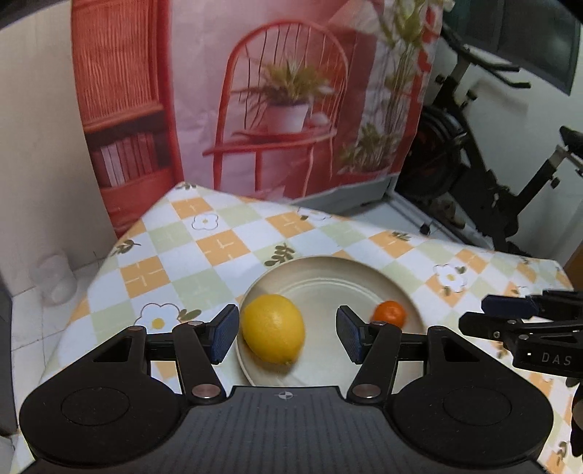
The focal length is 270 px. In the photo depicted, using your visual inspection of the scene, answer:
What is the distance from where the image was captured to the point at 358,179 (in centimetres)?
109.5

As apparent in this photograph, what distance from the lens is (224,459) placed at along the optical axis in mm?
38

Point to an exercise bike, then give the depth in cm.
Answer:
(485, 175), 88.5 cm

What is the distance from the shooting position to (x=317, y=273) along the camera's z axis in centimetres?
31.9

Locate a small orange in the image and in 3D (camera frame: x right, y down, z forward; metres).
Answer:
[390,313], at (0.110, 0.070, 0.267)

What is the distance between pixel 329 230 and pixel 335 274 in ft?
0.34

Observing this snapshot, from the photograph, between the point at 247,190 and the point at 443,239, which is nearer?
the point at 247,190

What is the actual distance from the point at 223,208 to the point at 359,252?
0.724 feet

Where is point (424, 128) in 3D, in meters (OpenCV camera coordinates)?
(0.674, -0.574, 1.116)

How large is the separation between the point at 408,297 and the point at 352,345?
205 mm

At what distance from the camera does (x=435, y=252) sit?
39.6cm

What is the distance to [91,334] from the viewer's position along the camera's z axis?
23.5 centimetres

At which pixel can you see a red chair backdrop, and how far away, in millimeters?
(284, 109), 698 millimeters

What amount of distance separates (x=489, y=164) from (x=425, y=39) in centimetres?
74.4

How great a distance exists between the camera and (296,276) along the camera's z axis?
311 mm

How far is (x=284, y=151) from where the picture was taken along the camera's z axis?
2.606 feet

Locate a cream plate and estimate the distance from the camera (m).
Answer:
[328,272], 0.321 m

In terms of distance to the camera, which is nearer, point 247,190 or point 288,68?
point 288,68

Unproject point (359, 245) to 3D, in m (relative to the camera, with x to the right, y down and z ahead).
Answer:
(0.107, -0.001, 0.389)

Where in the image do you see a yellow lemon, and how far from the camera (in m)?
(274,329), 0.224 m

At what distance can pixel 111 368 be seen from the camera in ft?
0.20

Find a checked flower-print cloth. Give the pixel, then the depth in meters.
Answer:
(204, 252), 0.348 meters

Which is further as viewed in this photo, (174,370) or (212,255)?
(212,255)
